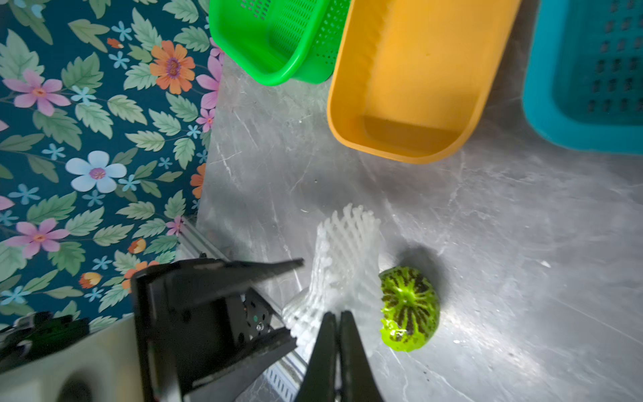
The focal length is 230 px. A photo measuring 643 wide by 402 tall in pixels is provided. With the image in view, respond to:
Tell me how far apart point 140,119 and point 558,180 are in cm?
74.3

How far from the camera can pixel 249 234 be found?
466mm

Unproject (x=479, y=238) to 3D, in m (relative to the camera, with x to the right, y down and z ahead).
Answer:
(0.156, 0.042, 0.238)

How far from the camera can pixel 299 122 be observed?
0.39m

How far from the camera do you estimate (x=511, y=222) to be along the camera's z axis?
222 mm

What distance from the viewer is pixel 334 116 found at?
0.27 meters

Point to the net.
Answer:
(343, 257)

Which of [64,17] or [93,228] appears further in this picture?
[93,228]

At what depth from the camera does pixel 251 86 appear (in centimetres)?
47.6

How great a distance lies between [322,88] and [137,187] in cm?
52.6

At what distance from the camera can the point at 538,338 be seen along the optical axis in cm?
21.0

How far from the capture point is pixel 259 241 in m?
0.45

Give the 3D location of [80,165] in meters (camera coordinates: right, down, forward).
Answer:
(-0.531, -0.060, 0.475)

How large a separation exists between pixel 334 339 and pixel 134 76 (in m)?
0.67

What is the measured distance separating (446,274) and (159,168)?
0.68 meters

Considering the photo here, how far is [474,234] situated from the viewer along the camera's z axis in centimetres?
24.0

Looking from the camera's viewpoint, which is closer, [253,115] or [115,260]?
[253,115]
